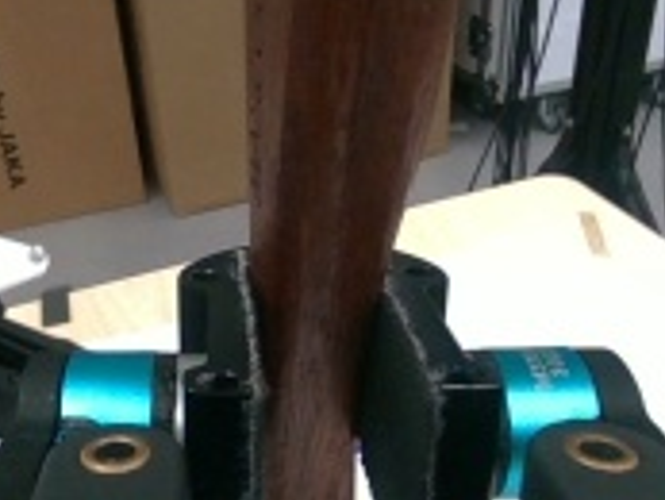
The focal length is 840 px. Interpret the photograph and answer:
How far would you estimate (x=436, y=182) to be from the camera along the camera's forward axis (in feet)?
6.902

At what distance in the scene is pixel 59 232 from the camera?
75.39 inches

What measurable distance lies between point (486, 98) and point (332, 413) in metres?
2.264

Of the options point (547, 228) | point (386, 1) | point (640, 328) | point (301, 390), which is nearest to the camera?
point (386, 1)

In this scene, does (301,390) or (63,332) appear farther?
(63,332)

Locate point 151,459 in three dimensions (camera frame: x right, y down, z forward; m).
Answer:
(-0.014, 0.016, 0.063)

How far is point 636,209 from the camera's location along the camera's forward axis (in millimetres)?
1519

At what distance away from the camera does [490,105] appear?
89.18 inches

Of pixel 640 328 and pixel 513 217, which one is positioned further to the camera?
pixel 513 217

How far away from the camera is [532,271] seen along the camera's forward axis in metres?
0.606

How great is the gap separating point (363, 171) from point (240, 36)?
1.819m

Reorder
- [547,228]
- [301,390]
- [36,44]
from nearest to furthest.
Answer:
[301,390]
[547,228]
[36,44]

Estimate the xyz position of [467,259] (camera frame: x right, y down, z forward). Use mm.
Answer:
(94, 8, 621)

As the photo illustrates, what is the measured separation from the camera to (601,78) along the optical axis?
1.427 m

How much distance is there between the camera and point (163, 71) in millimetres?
1792

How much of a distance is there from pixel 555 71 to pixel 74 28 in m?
1.159

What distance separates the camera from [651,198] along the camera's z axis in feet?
6.613

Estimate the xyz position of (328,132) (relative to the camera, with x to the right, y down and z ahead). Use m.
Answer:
(-0.001, -0.011, 0.079)

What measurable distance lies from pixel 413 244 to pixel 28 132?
4.642ft

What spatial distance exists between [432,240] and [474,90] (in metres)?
1.741

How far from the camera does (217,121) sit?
1898mm

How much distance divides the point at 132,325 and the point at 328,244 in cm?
51.6

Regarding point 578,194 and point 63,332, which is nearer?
point 63,332
